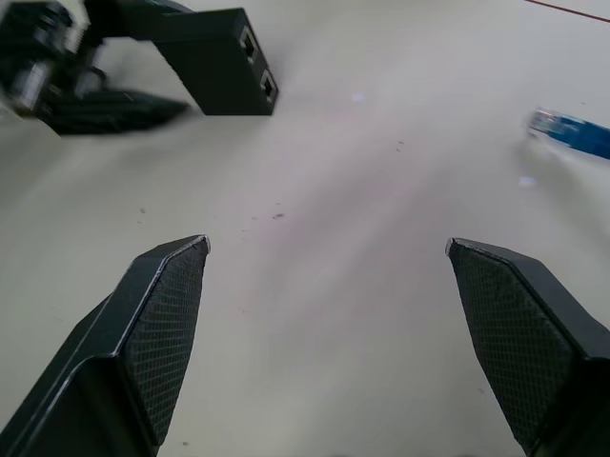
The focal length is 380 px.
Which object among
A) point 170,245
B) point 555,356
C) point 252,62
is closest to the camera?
point 555,356

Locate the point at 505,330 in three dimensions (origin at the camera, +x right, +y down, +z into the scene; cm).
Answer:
(4.1, 2.0, 7.4)

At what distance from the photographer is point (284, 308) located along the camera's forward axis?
15.8 centimetres

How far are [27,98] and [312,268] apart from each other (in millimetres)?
174

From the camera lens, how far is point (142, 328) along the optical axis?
0.204 feet

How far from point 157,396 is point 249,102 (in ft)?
0.586

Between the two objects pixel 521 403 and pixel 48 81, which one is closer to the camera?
pixel 521 403

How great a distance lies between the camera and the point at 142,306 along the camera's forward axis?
0.209 ft

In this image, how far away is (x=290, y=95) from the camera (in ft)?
0.723

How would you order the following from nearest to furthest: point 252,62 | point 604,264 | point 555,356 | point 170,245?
point 555,356, point 170,245, point 604,264, point 252,62

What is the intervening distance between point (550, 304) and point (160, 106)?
218 millimetres

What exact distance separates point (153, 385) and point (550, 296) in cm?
7.2

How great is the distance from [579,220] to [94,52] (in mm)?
269

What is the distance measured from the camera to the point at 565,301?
0.214ft

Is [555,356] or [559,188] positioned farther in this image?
[559,188]

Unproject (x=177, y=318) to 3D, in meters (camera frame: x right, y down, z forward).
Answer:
(-0.025, 0.019, 0.077)

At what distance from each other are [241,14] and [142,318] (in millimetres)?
169

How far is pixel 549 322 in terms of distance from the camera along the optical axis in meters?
0.063

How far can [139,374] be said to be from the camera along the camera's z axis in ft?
0.199

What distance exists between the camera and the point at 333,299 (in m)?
0.156

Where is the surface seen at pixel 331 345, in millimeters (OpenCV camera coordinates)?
(12, 46, 146)

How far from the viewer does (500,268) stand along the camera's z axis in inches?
3.03
